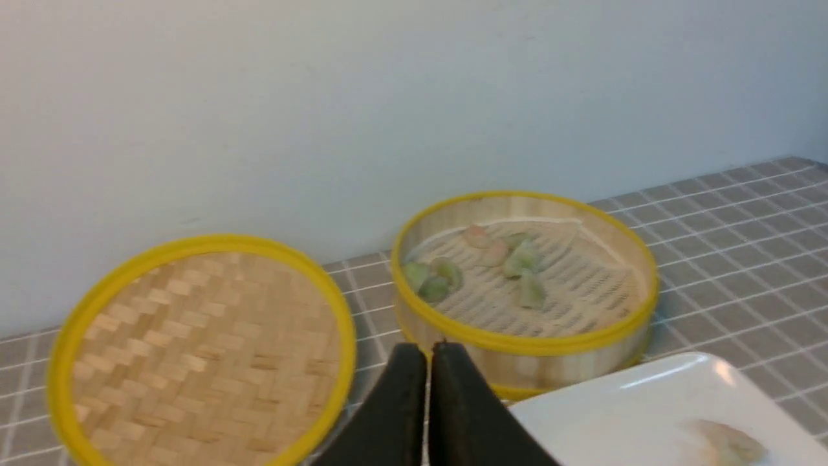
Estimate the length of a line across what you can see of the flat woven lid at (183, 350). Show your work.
True span ≈ 26.4 cm
Edges: (54, 350), (356, 350)
Span in pixels = 356 - 54 = 302 px
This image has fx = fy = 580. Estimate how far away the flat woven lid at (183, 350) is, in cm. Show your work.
Distance = focal length × true span / span in pixels = 580 × 26.4 / 302 = 50.7 cm
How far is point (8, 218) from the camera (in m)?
0.558
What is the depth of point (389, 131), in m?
0.650
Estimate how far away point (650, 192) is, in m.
0.869
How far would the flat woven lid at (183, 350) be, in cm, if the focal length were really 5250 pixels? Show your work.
Distance = focal length × true span / span in pixels = 5250 × 26.4 / 302 = 458.9 cm
